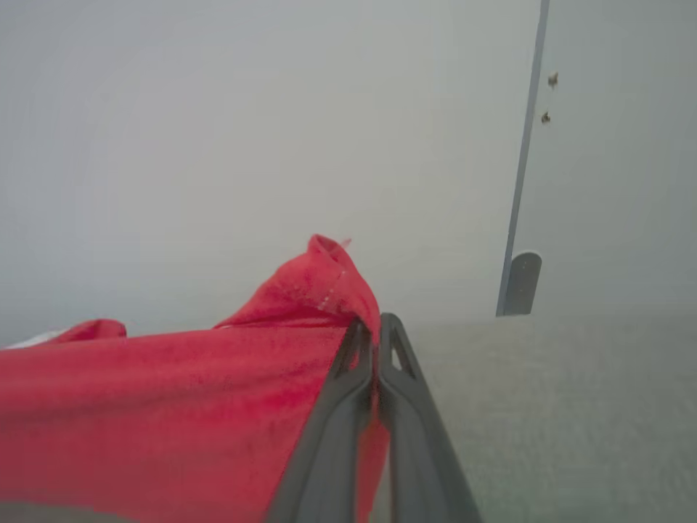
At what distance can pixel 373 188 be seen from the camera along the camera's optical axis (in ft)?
1.193

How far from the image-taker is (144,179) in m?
0.364

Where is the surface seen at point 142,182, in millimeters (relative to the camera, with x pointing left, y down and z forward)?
(201, -78, 366)

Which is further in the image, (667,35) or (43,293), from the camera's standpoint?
(43,293)

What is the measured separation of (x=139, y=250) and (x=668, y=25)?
1.999 ft

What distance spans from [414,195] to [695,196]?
15.21 inches

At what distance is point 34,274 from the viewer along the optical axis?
0.435m

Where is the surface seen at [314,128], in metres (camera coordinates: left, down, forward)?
(0.030, -0.121, 0.330)

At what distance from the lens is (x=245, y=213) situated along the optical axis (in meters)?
0.384

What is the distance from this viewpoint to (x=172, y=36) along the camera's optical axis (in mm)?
328

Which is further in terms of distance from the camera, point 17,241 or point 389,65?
point 17,241

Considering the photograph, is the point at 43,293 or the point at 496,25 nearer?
the point at 496,25

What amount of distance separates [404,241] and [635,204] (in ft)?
1.003

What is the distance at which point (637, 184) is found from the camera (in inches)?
16.33

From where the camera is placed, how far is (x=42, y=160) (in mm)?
356

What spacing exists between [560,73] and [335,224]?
0.278 metres

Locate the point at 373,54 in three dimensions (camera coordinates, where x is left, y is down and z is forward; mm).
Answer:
(-21, -170, 294)

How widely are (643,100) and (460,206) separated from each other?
23.7 centimetres

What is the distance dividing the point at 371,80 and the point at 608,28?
25.4cm

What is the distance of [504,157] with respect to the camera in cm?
34.3

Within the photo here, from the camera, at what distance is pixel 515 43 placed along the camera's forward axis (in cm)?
28.7
